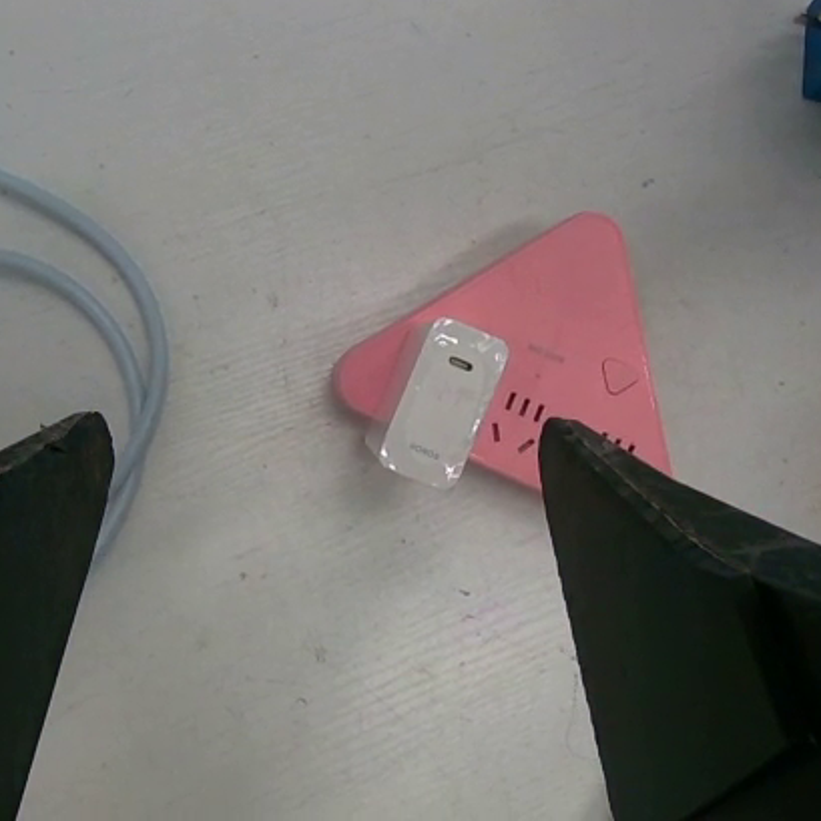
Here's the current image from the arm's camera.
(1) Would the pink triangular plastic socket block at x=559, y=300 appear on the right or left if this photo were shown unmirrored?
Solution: Right.
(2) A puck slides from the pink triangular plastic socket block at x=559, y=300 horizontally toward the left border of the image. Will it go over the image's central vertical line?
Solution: Yes.
